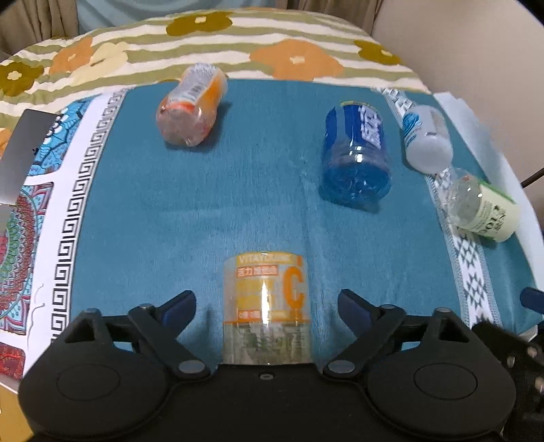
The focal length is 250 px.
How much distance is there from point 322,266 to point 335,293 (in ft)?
0.087

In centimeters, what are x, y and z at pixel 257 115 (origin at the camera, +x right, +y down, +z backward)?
(-1.2, -14.4, -27.8)

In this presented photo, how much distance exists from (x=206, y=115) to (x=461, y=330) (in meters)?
0.252

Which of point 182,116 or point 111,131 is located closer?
point 182,116

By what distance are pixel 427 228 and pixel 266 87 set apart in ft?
0.890

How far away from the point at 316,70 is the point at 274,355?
0.764 meters

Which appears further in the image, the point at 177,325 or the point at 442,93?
the point at 442,93

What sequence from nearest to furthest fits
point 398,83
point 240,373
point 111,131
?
point 240,373 < point 111,131 < point 398,83

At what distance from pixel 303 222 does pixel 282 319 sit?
112 mm

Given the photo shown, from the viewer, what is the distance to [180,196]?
9.00 inches

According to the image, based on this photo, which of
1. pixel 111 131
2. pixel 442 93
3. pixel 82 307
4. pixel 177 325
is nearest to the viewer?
pixel 177 325

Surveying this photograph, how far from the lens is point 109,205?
0.219 meters

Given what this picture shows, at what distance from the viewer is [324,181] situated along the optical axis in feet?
0.717

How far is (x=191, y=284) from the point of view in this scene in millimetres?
199

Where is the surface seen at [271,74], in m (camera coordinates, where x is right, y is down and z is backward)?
(0.013, -0.451, -0.607)

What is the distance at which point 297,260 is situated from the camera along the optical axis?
15.5 centimetres

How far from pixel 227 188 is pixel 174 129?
80 millimetres

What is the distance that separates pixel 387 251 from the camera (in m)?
0.225

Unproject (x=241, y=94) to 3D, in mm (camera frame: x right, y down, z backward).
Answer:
(-34, -184, -293)

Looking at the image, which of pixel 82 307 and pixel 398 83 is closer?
pixel 82 307

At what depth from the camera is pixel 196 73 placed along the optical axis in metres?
0.224

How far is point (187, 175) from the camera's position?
23.8 centimetres

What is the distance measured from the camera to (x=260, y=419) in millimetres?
43
